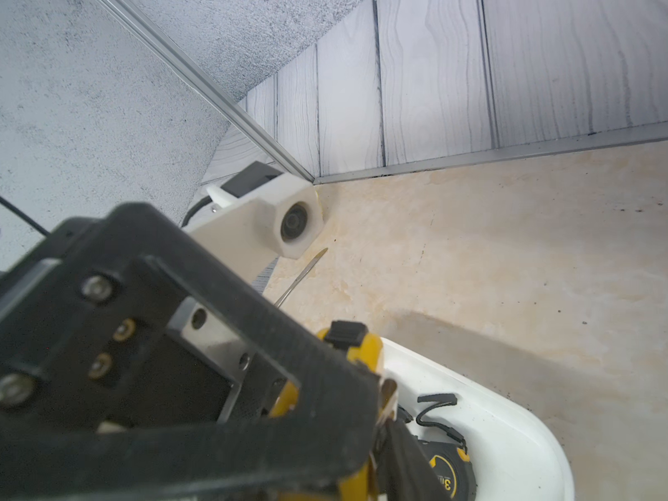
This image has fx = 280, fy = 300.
The range from the camera to the point at (585, 198) is 12.9 inches.
Of the point at (146, 251) and the point at (248, 475), the more distant from the viewpoint is the point at (146, 251).
When the point at (176, 165) and the point at (436, 175) are compared by distance to the camera, the closer is the point at (436, 175).
From the viewpoint of this photo, the point at (514, 460) is 10.3 inches away.
Looking through the camera, the point at (467, 130) is about 17.8 inches away.
distance from the point at (585, 198) to the point at (436, 175) is roughly 8.5 inches
